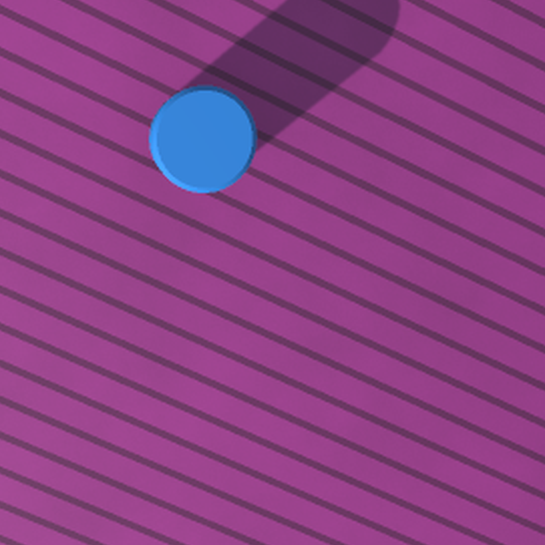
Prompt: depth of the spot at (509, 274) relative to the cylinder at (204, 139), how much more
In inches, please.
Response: 2.1

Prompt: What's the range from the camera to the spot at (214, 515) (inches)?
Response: 12.1

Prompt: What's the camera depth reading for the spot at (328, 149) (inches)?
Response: 11.6

